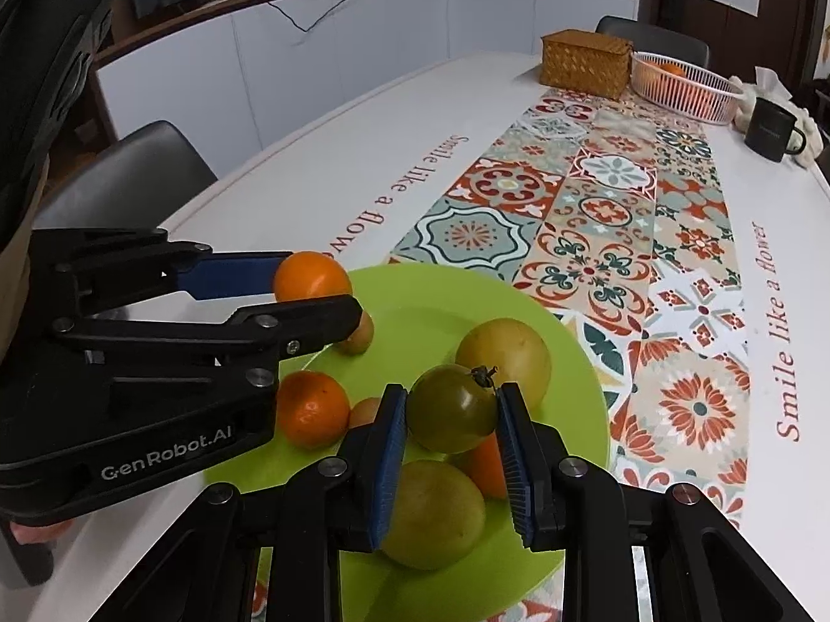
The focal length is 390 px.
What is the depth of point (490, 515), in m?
0.156
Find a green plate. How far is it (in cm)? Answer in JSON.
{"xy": [422, 307], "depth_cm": 24.2}
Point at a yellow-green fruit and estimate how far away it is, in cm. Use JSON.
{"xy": [437, 521], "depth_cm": 12.6}
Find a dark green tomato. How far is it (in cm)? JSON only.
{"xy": [450, 408], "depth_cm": 10.3}
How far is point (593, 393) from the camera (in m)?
0.187
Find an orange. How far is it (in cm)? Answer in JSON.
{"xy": [312, 403], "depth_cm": 16.8}
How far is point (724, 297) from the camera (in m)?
0.257
